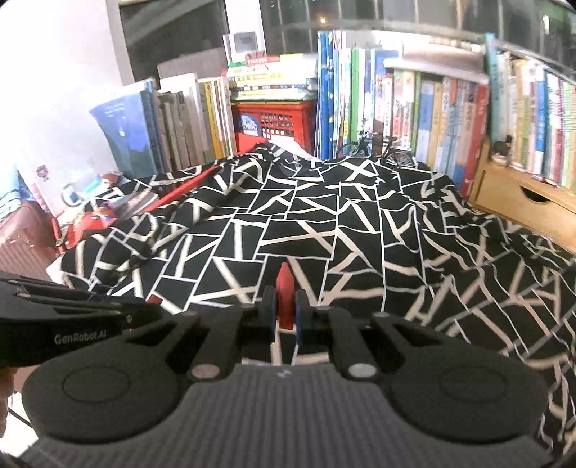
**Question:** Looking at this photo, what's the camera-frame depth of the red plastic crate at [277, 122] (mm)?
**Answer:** 597 mm

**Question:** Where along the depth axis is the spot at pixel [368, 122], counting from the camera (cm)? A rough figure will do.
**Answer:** 51 cm

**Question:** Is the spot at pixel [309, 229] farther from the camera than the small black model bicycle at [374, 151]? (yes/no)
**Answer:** no

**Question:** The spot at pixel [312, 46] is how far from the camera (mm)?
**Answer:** 736 mm

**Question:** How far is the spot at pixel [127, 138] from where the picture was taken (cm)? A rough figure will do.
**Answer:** 47 cm

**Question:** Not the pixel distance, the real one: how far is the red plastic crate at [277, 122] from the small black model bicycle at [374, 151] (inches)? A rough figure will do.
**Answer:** 9 in

